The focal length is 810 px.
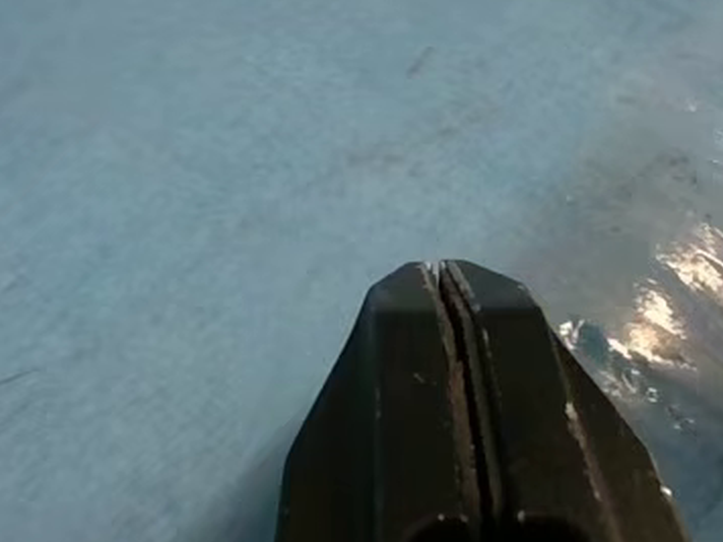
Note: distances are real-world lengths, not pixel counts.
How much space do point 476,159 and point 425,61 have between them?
3.5 centimetres

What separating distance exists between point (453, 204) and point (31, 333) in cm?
7.9

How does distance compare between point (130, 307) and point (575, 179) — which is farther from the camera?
point (575, 179)

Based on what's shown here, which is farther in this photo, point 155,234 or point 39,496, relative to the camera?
point 155,234

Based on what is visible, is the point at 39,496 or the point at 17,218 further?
the point at 17,218

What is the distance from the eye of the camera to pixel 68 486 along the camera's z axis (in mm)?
102

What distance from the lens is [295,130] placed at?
0.155 meters

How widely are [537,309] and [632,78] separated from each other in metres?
0.145

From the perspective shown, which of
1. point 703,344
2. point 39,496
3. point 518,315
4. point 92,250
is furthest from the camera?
point 703,344

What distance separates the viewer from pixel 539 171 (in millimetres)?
167

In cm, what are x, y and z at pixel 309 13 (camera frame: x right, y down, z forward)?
(-1.2, -6.2, 18.7)

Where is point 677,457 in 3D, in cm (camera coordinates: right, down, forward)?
(5.2, 3.1, 13.2)

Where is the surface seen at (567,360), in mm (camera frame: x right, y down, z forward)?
(20, 9, 77)

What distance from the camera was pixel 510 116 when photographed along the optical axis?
17.8 cm

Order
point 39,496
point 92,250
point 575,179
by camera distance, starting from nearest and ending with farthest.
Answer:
point 39,496 → point 92,250 → point 575,179

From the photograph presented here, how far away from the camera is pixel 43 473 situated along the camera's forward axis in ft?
0.337

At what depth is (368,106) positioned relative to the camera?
167 mm

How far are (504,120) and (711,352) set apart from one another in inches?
2.59

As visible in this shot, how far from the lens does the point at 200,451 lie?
4.28 inches

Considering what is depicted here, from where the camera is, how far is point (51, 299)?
0.117 metres

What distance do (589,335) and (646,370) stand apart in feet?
0.039

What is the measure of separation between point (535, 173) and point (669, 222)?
31mm

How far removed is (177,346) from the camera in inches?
4.62
